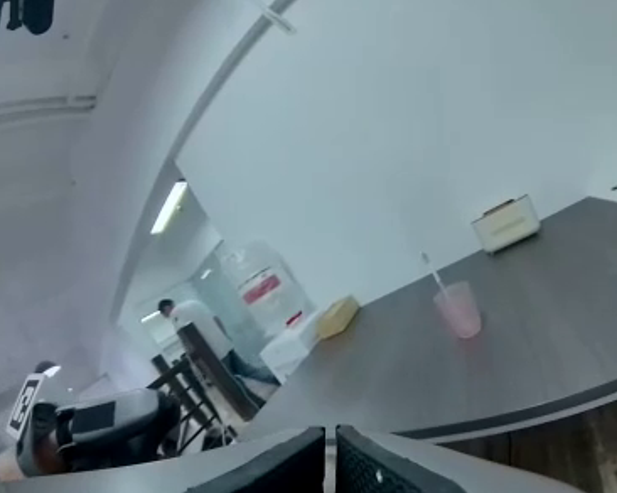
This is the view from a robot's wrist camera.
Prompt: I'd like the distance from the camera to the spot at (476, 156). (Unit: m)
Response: Approximately 0.788 meters

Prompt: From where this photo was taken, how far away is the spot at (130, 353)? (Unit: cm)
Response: Approximately 348.4 centimeters

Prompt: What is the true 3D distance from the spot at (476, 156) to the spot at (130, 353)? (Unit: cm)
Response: Approximately 486.1 centimeters

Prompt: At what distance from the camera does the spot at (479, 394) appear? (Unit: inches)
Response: Approximately 10.8 inches

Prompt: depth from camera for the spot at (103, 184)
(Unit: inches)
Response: Approximately 76.8 inches

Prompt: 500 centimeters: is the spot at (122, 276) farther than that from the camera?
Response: No

